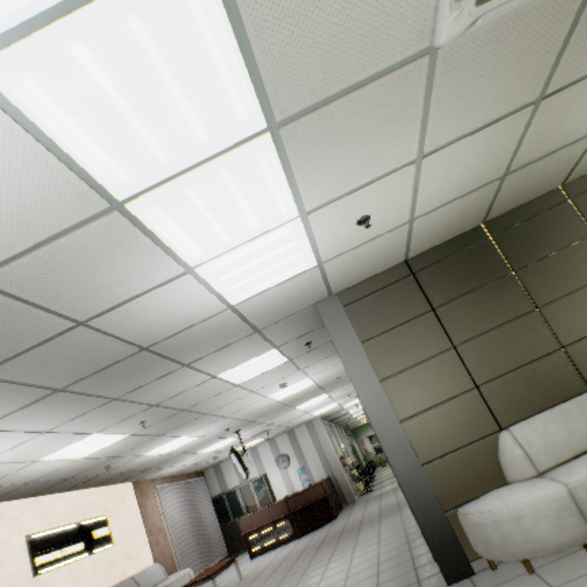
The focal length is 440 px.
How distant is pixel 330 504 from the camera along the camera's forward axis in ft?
43.5

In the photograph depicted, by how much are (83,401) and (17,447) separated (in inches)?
55.2

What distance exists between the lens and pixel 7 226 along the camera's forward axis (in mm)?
2405

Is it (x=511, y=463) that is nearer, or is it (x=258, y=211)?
(x=258, y=211)

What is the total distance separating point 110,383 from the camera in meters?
4.93

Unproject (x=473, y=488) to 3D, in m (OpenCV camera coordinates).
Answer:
(1.87, 2.03, 4.35)

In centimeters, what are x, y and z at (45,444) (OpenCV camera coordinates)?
(-341, 210, 592)

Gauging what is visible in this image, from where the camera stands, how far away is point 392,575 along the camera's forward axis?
5.16 m

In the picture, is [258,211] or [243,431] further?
[243,431]

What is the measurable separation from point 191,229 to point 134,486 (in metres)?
11.2

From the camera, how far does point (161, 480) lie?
44.1 ft

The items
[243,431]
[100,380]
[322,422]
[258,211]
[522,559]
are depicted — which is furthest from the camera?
[322,422]

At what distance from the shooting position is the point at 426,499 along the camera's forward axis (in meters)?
4.37

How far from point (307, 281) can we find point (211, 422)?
5.72 m

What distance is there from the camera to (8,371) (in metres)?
3.76

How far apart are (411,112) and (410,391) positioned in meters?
2.99

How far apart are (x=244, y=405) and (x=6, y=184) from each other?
734 cm

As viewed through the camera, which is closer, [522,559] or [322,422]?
[522,559]

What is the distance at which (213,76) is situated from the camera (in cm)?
213

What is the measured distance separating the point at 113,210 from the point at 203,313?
1.84 metres

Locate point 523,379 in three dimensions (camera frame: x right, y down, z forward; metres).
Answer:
(2.49, 0.94, 4.61)

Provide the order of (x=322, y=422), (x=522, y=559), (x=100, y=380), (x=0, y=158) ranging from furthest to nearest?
(x=322, y=422), (x=100, y=380), (x=522, y=559), (x=0, y=158)

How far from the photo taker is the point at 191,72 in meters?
2.07
